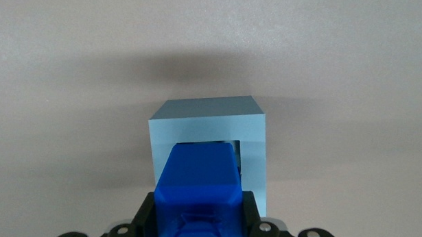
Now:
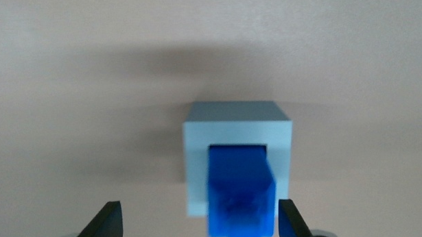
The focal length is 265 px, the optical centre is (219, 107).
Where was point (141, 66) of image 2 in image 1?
[114, 63]
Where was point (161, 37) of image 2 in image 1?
[134, 33]
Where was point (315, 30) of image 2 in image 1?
[294, 23]
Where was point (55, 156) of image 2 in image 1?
[27, 160]
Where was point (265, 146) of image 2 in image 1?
[237, 142]
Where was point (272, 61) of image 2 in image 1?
[250, 56]
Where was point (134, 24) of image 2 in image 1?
[105, 20]
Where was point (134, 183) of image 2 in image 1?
[110, 187]
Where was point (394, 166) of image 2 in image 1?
[384, 167]
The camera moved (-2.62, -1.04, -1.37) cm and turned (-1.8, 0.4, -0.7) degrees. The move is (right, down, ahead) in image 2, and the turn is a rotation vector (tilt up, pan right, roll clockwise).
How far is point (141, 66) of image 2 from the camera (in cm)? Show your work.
Same point in image 1: (114, 63)
Lens distortion: small
With the camera's turn undone = (114, 63) rotated by (1.8, -0.4, 0.7) degrees = (112, 53)
Disparity in x = 112 - 141 = -29 px
Pixels from centre = 112 - 219 = -107 px
Depth = (focal length * move right - pixels from centre * move ahead) / disparity = (265 * (-2.62) - (-107) * (-1.37)) / (-29) = (-694.3 - 146.59) / (-29) = -840.89 / (-29) = 29.0 cm
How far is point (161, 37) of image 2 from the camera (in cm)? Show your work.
Same point in image 1: (134, 33)
Lens distortion: small
With the camera's turn undone = (134, 33) rotated by (1.8, -0.4, 0.7) degrees = (132, 23)
Disparity in x = 132 - 161 = -29 px
Pixels from centre = 132 - 219 = -87 px
Depth = (focal length * move right - pixels from centre * move ahead) / disparity = (265 * (-2.62) - (-87) * (-1.37)) / (-29) = (-694.3 - 119.19) / (-29) = -813.49 / (-29) = 28.1 cm
